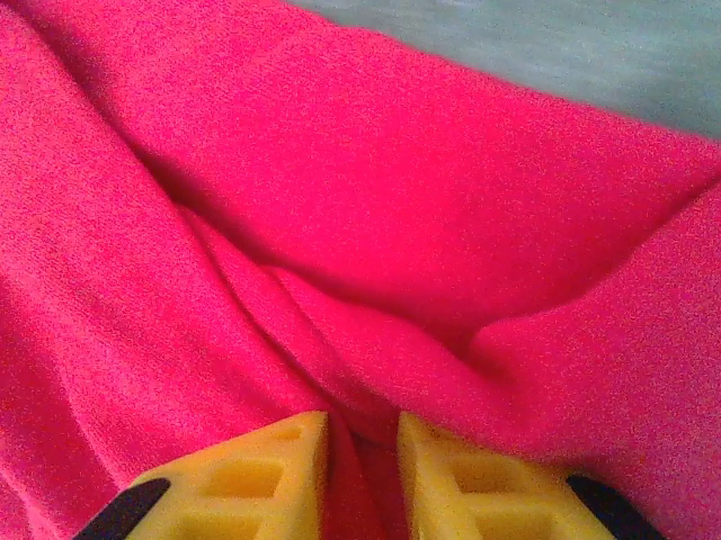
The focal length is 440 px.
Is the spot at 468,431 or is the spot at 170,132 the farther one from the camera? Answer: spot at 170,132
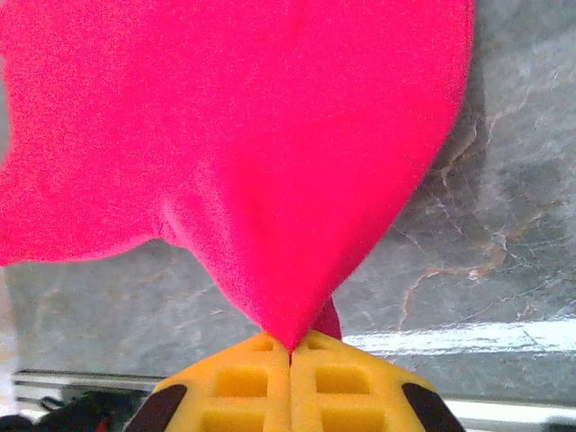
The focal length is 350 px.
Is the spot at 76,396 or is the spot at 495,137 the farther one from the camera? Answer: spot at 76,396
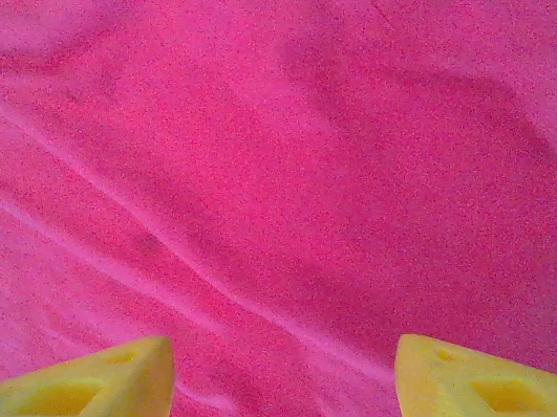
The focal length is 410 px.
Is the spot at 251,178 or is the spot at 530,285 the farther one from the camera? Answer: spot at 251,178
